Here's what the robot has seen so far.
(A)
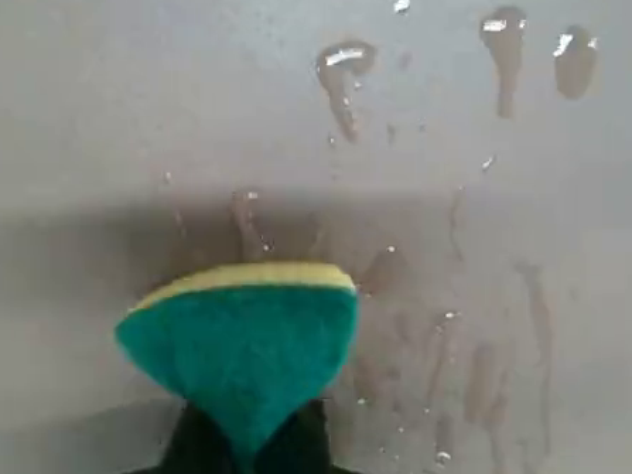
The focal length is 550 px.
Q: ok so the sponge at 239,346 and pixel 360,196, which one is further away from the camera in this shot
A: pixel 360,196
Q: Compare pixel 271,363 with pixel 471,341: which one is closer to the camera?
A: pixel 271,363
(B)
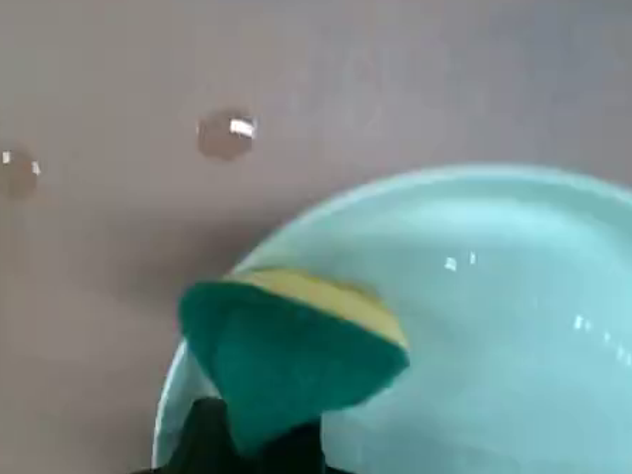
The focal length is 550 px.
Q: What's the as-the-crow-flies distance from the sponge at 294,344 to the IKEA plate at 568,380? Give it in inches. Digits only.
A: 3.4
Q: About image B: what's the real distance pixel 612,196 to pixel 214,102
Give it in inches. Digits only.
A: 4.5
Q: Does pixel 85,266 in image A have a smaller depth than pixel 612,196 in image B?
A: No
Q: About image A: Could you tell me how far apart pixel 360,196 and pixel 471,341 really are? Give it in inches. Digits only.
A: 2.3
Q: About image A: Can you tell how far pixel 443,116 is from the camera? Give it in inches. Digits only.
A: 6.3
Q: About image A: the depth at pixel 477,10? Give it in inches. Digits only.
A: 6.1
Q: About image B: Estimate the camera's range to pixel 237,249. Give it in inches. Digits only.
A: 6.7
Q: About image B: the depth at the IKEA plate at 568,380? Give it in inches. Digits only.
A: 6.3
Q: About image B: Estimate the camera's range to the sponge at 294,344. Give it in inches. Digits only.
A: 5.0
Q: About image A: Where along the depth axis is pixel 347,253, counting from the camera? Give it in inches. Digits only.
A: 6.6
